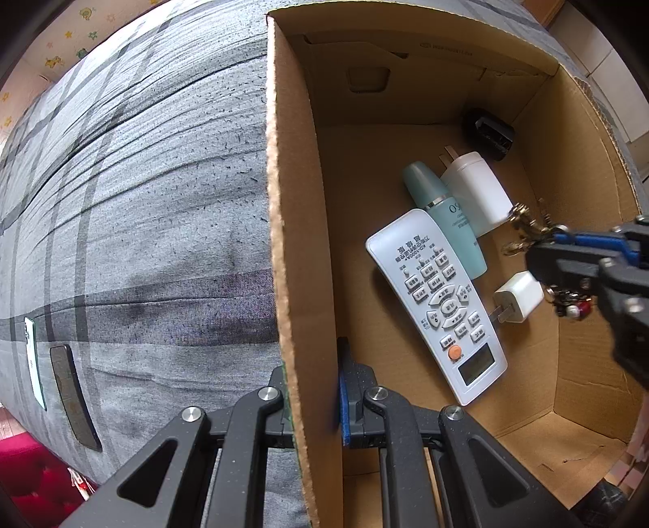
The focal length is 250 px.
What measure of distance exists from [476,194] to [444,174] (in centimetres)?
2.7

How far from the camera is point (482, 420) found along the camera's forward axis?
0.476 feet

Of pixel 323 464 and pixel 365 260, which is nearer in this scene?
pixel 323 464

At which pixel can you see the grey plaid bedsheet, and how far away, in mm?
[142, 183], 193 mm

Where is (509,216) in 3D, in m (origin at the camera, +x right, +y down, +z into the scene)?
(0.119, -0.040, 0.120)

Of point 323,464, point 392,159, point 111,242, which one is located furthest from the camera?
point 111,242

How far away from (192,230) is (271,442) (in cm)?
17.2

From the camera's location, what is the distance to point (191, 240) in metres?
0.181

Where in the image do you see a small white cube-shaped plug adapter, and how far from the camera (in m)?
(519, 297), 0.127 m

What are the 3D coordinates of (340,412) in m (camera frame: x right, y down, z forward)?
(0.008, 0.050, 0.086)

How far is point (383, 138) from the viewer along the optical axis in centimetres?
17.1

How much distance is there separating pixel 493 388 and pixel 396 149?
20.2 cm

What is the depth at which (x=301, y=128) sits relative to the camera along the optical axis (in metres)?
0.085

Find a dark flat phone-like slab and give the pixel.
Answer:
(73, 398)

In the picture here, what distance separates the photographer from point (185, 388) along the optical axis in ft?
0.550

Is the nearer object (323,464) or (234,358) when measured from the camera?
(323,464)

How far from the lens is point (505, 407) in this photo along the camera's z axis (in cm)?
14.4

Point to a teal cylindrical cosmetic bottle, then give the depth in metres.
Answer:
[442,211], 0.141 metres

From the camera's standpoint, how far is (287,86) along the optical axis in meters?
0.076

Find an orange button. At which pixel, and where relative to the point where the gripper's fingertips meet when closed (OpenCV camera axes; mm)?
(455,353), offset (85, 11, 5)

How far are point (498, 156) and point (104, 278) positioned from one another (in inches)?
15.24

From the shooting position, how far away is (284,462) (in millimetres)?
151
